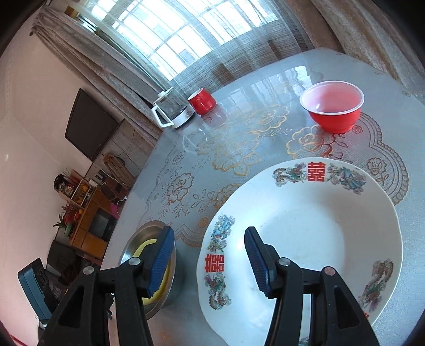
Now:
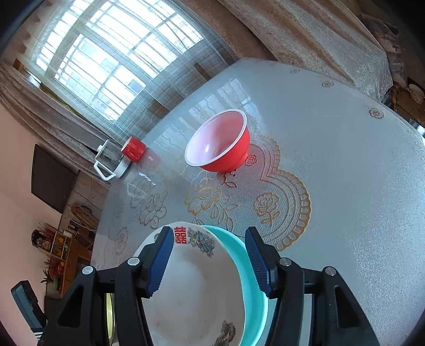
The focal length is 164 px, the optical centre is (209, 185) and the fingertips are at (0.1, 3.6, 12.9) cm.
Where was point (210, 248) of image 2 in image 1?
[359, 184]
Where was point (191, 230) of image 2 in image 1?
[333, 166]
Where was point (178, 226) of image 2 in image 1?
[314, 161]
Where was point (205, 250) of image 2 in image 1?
[351, 187]
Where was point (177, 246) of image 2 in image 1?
[308, 186]
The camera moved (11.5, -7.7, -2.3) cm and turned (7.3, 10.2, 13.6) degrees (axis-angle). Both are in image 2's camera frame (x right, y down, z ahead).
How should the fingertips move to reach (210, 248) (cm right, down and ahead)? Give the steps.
In image 1: (359, 184)
Lens distortion: too large to triangulate
Depth by eye ≈ 15.0 cm
Right of the camera ≈ 0.1 cm
Down from the camera ≈ 6.0 cm
Offset = (right, down, depth) - fingertips = (0.1, 6.0, 15.0) - (0.1, 3.6, 12.9) = (0.0, 2.4, 2.1) cm
Between the fingers? no
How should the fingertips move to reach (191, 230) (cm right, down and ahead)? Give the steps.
In image 1: (333, 166)
Lens distortion: too large to triangulate
Depth by eye ≈ 17.6 cm
Right of the camera ≈ -2.0 cm
Down from the camera ≈ 5.0 cm
Offset = (right, down, depth) - fingertips = (-2.0, 5.0, 17.6) - (0.1, 3.6, 12.9) = (-2.1, 1.4, 4.7) cm
Between the fingers? no
